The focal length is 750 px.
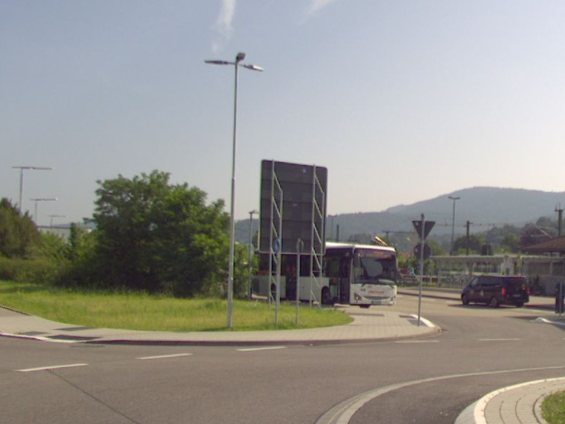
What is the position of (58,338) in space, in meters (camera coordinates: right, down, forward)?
(-6.40, 3.58, 22.43)

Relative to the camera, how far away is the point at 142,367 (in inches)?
589

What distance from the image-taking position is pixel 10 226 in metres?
67.7

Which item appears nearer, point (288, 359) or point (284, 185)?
point (288, 359)

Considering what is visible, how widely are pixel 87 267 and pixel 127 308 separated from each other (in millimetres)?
18693

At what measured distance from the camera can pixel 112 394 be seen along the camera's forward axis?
10846 mm

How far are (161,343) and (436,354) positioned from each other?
23.2ft

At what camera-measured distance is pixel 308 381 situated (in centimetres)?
1223

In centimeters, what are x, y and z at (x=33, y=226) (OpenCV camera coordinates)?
(-2182, 138, 6971)

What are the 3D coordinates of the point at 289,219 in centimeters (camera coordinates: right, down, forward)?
(34, 33, 3069)

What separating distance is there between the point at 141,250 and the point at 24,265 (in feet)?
52.0

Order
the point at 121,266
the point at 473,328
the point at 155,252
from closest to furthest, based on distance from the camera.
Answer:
the point at 473,328 → the point at 155,252 → the point at 121,266

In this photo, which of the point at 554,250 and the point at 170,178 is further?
the point at 554,250

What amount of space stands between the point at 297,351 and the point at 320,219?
1226 cm

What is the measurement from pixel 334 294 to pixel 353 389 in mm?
24936

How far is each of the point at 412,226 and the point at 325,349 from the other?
8399 mm

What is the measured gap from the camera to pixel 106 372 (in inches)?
553

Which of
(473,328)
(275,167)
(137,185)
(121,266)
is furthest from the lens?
(137,185)

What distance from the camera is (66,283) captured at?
156 ft

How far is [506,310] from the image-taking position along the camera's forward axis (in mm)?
40505

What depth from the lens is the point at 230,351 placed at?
19.1 meters

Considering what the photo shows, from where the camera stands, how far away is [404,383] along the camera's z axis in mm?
11869

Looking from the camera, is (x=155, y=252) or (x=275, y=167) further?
(x=155, y=252)
